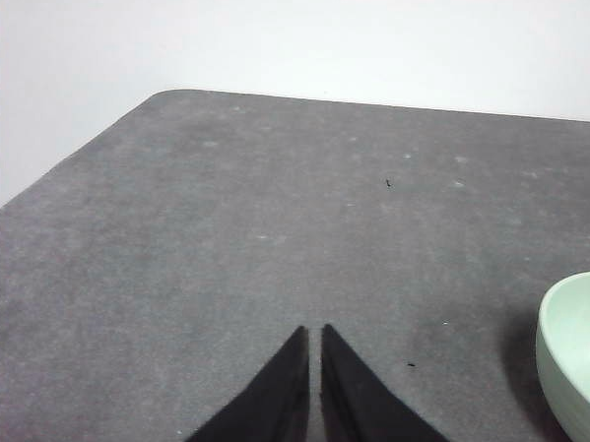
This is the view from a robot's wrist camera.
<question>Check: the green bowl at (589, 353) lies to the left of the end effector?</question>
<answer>Nope.</answer>
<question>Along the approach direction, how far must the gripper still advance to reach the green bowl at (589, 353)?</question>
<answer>Approx. 4.7 in.</answer>
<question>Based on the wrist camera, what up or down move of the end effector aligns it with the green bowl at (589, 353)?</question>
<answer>Down 3.6 in.</answer>
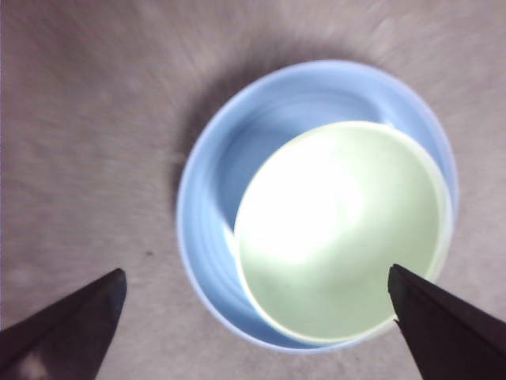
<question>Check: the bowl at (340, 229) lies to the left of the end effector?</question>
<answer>Nope.</answer>
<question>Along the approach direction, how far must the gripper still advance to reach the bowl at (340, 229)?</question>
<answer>Approx. 5.5 in.</answer>
